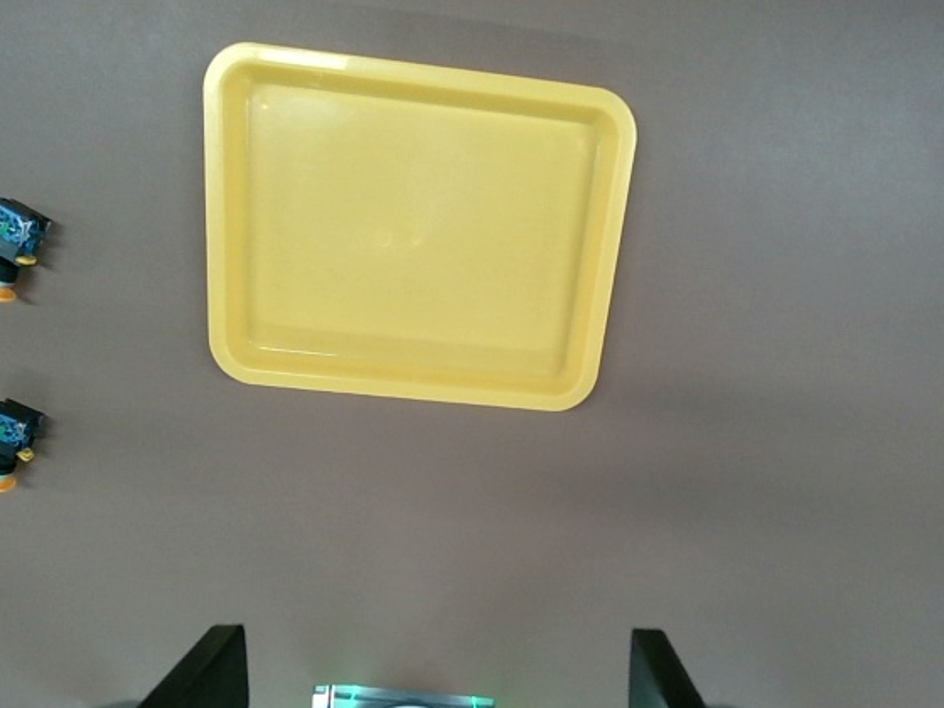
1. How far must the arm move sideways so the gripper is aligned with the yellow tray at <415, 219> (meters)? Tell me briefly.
It comes to 0.048 meters to the left.
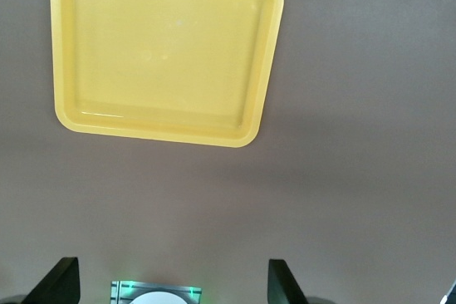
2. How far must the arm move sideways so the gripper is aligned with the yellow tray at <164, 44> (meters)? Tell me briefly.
It comes to 0.040 meters to the left.
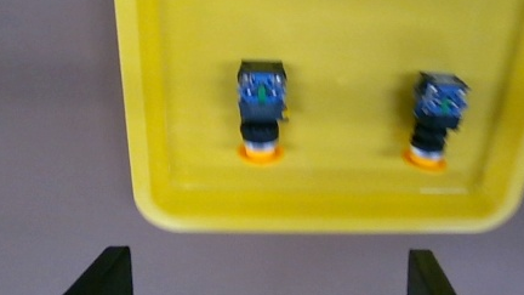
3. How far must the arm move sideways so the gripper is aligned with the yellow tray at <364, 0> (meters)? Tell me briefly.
It comes to 0.057 meters to the right.
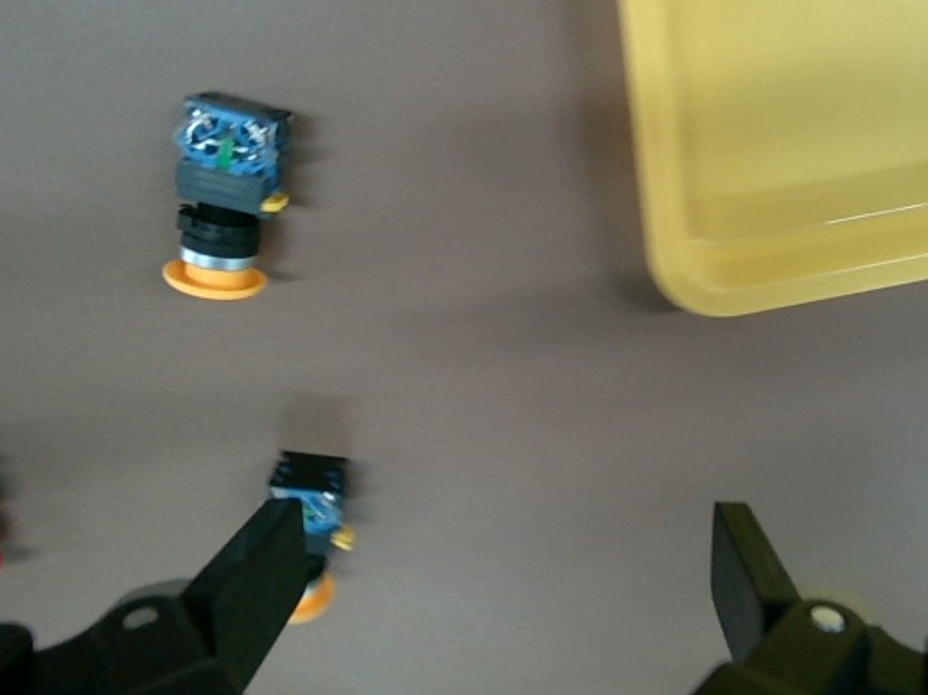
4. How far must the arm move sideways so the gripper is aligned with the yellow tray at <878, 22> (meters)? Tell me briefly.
It comes to 0.149 meters to the right.
